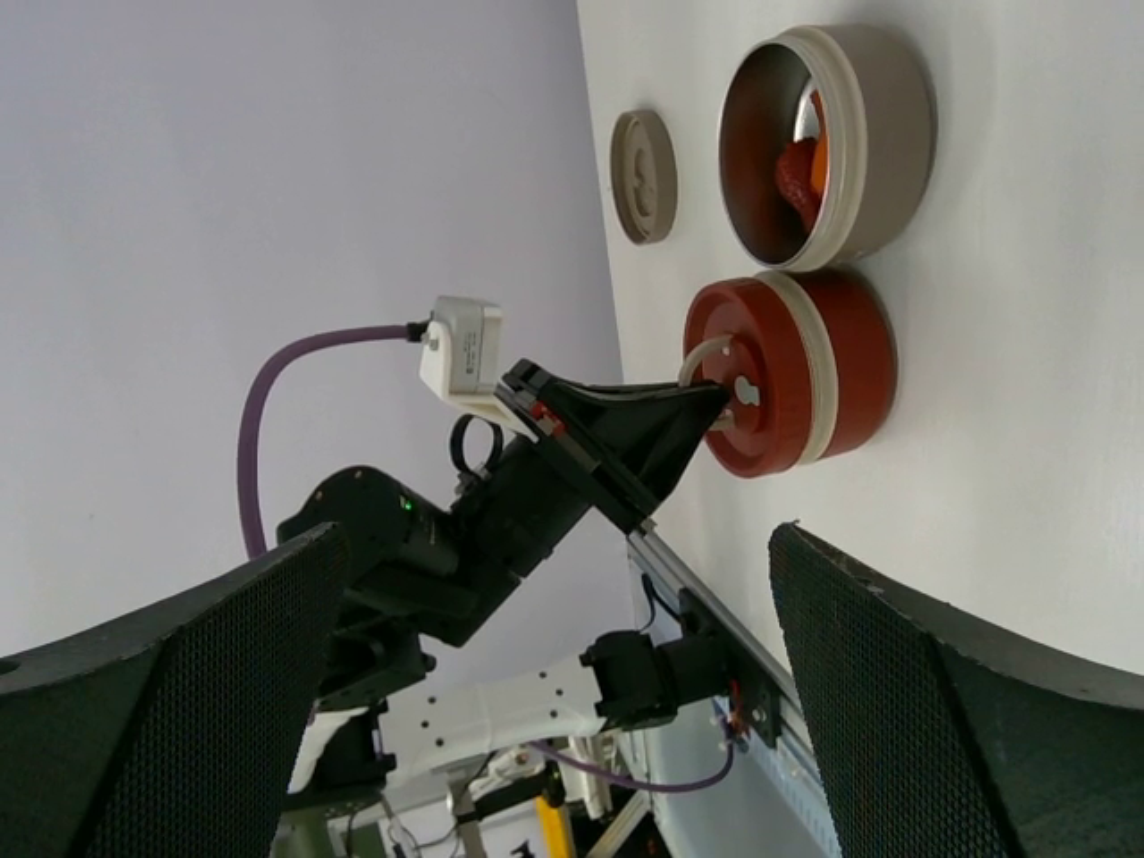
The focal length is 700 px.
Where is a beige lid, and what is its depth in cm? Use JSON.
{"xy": [646, 192], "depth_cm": 63.5}
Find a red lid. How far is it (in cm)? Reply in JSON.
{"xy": [764, 442], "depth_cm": 38.0}
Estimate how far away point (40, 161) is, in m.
0.688
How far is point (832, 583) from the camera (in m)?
0.114
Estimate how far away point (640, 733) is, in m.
1.137
